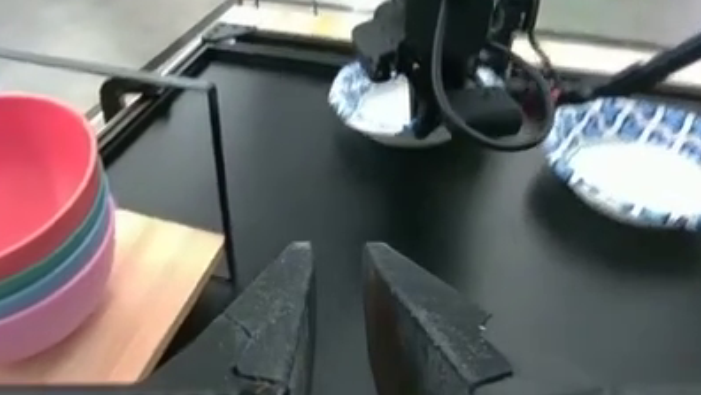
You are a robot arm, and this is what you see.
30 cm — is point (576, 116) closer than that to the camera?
No
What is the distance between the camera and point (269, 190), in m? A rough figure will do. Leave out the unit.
0.57
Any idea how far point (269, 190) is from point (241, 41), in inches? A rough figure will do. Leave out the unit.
13
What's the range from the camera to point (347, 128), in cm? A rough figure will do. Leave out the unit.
65
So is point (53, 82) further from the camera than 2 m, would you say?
Yes
